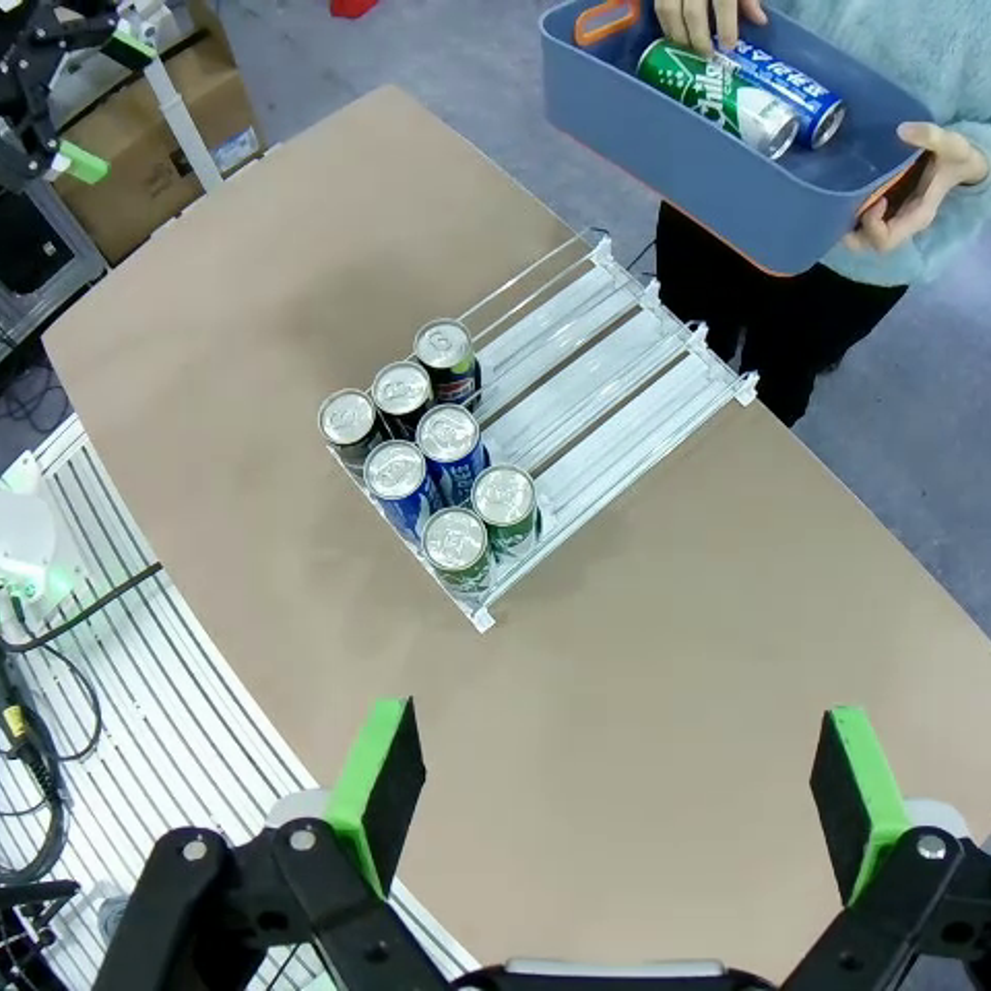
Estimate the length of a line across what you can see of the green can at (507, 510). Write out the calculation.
Physical size ≈ 4.6 cm
Edges: (480, 517), (536, 503)
Size in the image = √((536 − 480)² + (517 − 503)²) = 58 px
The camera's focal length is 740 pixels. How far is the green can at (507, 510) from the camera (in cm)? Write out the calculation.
Depth = focal length × physical size / size in the image = 740 × 4.6 / 58 = 58.7 cm
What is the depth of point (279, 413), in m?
0.74
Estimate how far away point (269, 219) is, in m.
0.81
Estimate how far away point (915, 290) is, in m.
1.91
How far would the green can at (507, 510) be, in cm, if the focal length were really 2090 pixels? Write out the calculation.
Depth = focal length × physical size / size in the image = 2090 × 4.6 / 58 = 165.8 cm
